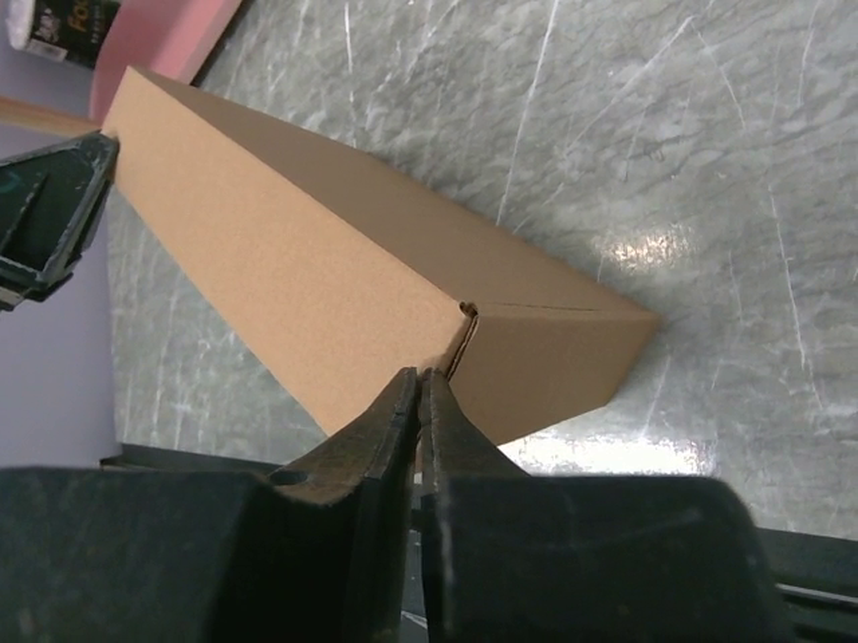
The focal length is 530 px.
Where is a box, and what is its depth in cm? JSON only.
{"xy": [350, 275], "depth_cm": 17.1}
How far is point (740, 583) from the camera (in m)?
0.030
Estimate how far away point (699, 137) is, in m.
0.274
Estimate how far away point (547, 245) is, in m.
0.327
